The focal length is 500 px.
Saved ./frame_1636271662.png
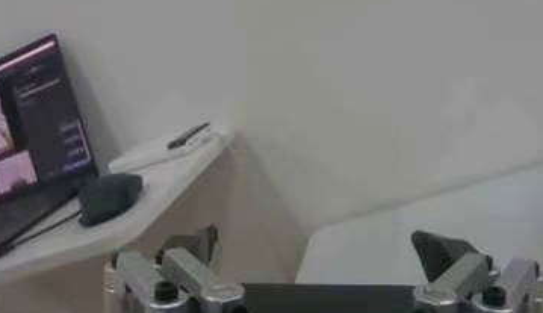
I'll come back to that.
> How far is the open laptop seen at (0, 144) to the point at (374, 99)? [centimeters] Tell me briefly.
Around 65.8 centimeters.
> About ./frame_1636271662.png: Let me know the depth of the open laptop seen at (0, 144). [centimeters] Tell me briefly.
I'd say 90.3 centimeters.
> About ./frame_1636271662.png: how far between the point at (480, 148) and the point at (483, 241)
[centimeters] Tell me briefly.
I get 17.1 centimeters.
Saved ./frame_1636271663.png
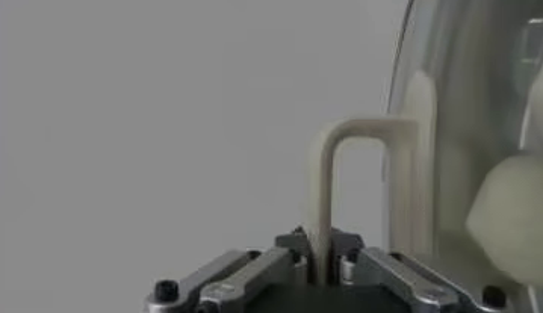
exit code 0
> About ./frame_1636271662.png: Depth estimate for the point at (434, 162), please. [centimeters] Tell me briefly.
74.0 centimeters or so.
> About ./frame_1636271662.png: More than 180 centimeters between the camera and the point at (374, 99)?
no
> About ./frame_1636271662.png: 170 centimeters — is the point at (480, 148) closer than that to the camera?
yes
